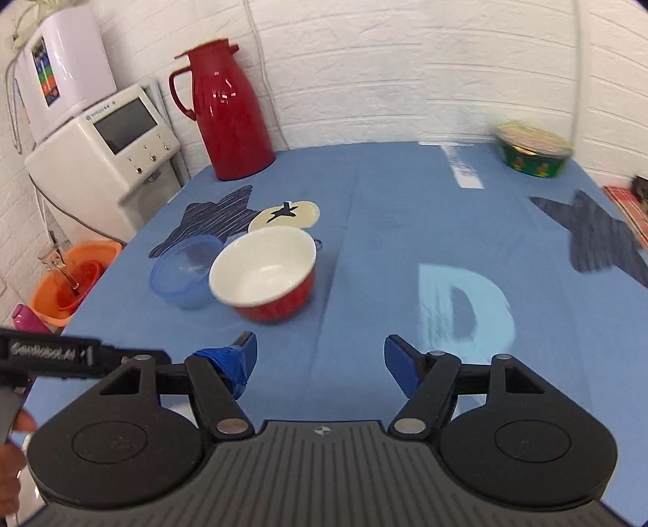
Which of the surface at (x=580, y=238) or the surface at (x=103, y=144) is the shorter distance from the camera? surface at (x=580, y=238)
What's the depth to the surface at (x=400, y=246)? Use meters. Just the number. 0.347
What's the camera depth reading for the surface at (x=569, y=361)? Use meters. Just the number. 0.194
